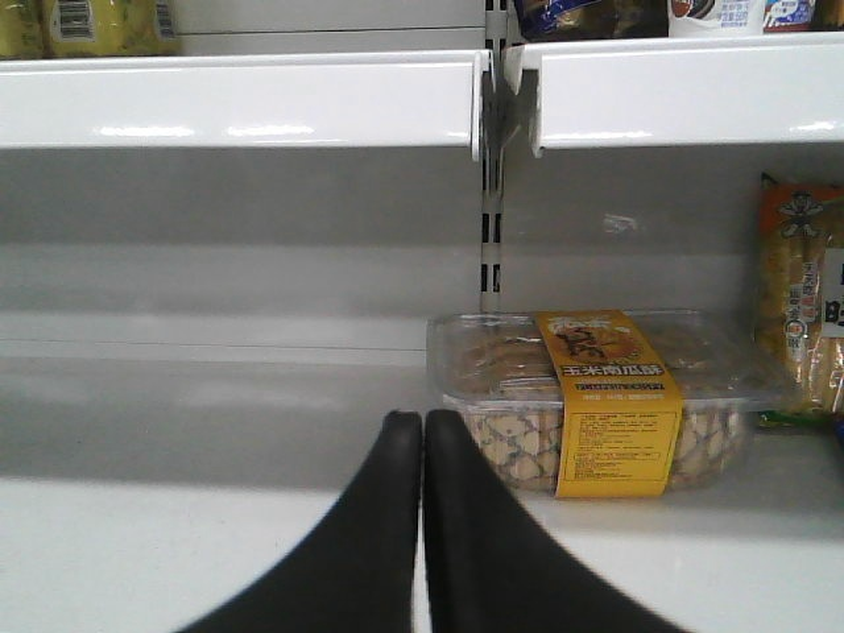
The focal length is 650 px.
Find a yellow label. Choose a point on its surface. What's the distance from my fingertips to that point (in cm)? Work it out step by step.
Where the fingertips would meet: at (426, 460), depth: about 12.0 cm
Yellow label: at (623, 401), depth: about 41.7 cm
Forward = object depth - fingertip depth = 41.7 - 12.0 = 29.7 cm
Right of the fingertips: about 12.5 cm
Down from the fingertips: about 3.6 cm
Distance = sqrt(forward^2 + right^2 + down^2) = sqrt(29.7^2 + 12.5^2 + 3.6^2) = 32.4 cm
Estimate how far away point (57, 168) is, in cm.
63.5
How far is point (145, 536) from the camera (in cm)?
44.6
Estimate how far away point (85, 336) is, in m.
0.700
